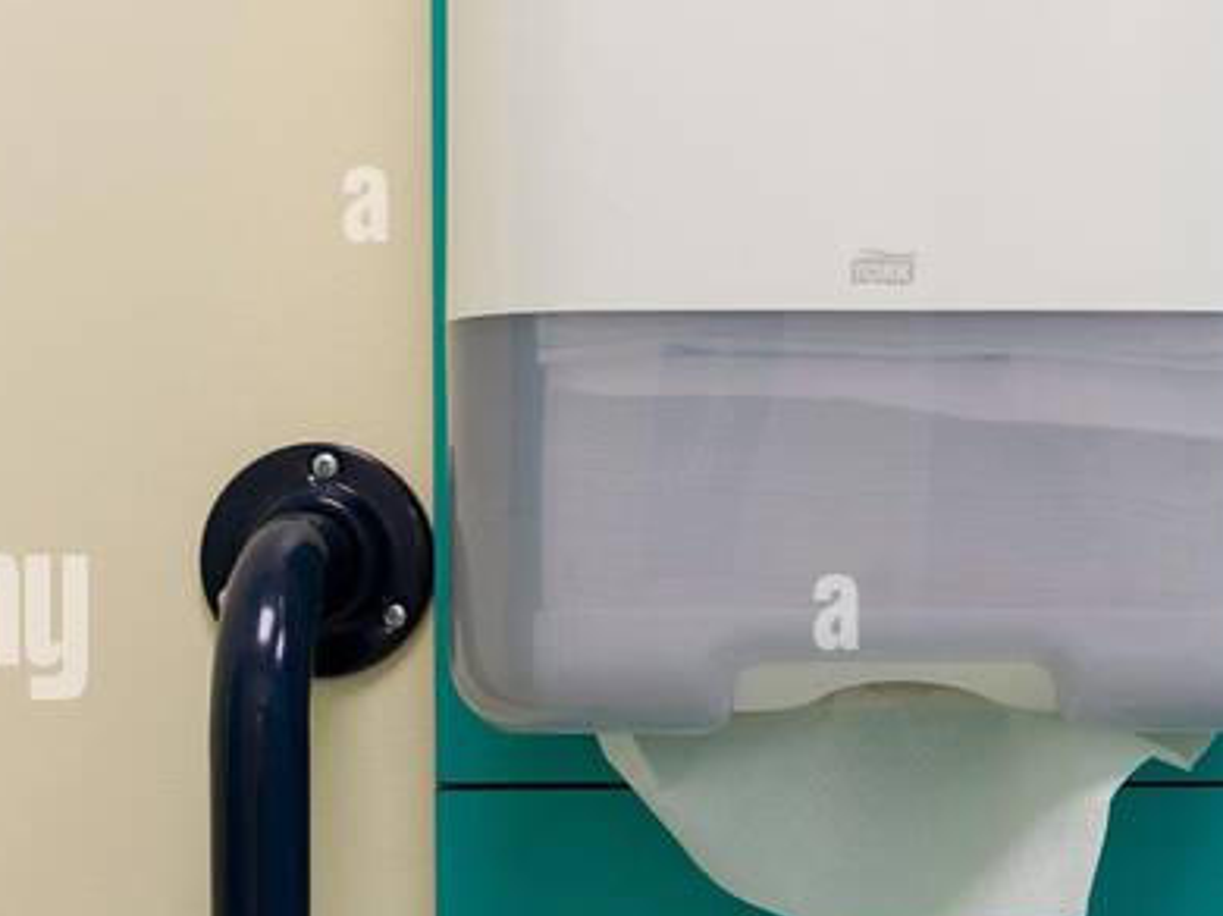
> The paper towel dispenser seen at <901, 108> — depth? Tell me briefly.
About 1.68 m from the camera.
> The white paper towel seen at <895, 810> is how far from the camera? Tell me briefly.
Roughly 1.78 m.
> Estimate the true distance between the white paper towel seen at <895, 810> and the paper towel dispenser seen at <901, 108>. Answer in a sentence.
They're about 0.26 m apart.
